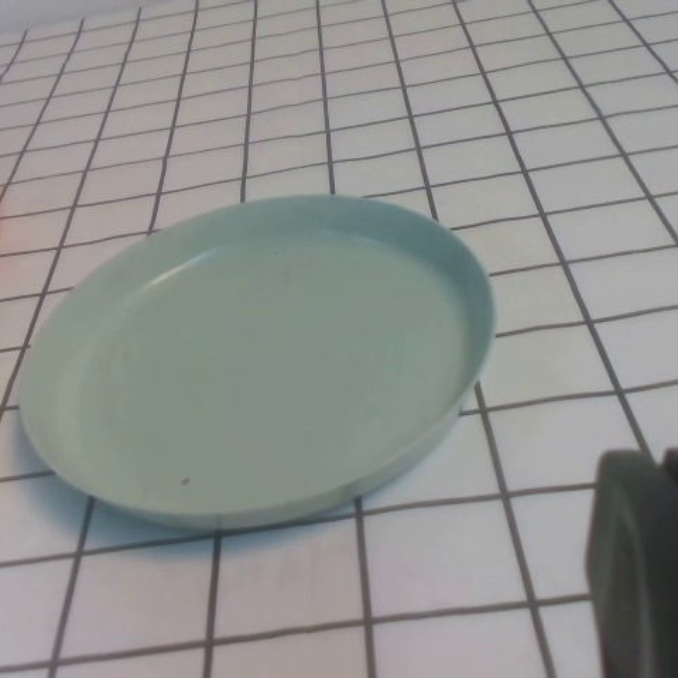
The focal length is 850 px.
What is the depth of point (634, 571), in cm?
10.0
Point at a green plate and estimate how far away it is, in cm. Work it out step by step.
Position in the image: (263, 360)
Edges: (25, 422), (492, 305)
Size in pixels = √((492 − 25)² + (422 − 305)²) = 481 px
Physical size ≈ 19.6 cm
Distance from the camera = focal length × physical size ÷ size in pixels = 850 × 19.6 ÷ 481 = 34.6 cm
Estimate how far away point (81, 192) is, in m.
0.515
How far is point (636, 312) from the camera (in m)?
0.364
